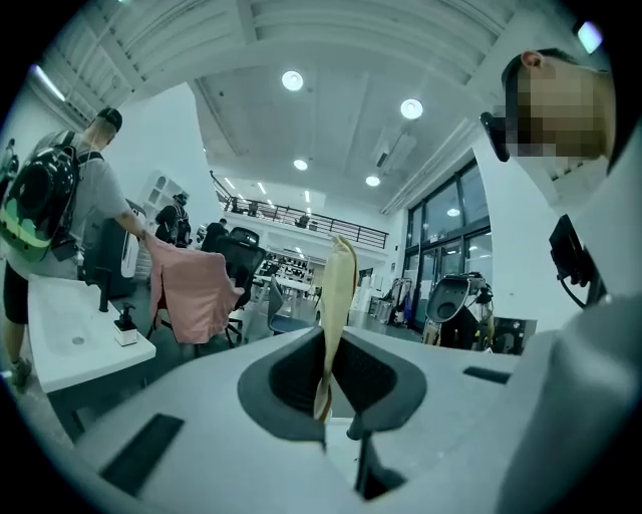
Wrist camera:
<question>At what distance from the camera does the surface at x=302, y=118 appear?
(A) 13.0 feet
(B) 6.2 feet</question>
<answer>(A)</answer>
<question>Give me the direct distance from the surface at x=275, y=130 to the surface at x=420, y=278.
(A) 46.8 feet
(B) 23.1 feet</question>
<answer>(B)</answer>
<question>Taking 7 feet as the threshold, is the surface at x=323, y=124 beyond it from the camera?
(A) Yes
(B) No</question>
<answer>(A)</answer>
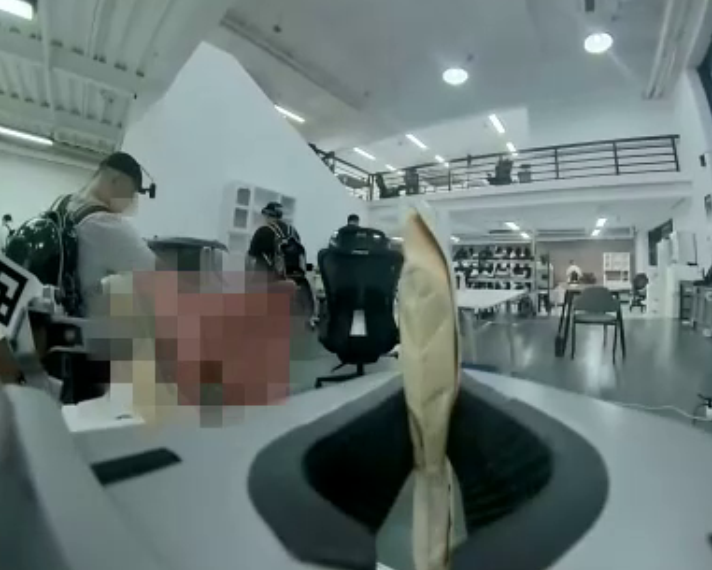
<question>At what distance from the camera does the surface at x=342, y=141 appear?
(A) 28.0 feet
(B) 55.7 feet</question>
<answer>(A)</answer>
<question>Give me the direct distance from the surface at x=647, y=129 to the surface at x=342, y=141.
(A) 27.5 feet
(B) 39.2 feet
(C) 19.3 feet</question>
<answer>(A)</answer>
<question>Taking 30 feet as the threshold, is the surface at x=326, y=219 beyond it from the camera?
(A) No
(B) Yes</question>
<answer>(A)</answer>
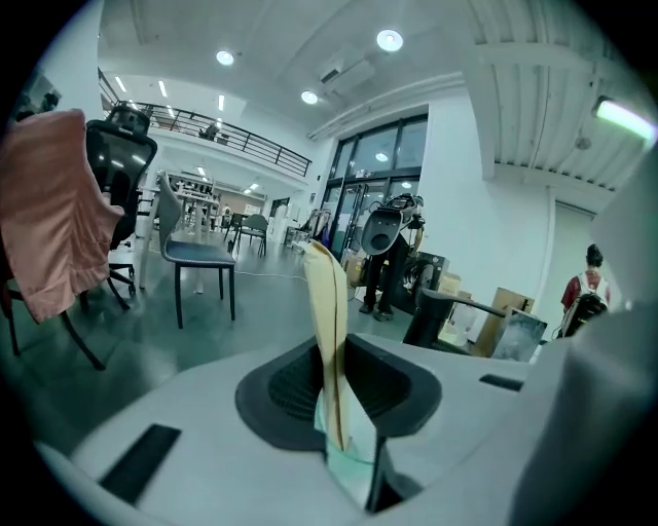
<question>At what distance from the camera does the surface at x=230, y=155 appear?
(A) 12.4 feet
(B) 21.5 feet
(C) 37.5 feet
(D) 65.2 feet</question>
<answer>(A)</answer>
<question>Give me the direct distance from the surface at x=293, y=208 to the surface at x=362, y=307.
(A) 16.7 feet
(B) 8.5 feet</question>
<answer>(A)</answer>
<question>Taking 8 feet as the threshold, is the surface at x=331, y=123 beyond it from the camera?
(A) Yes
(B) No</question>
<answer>(A)</answer>
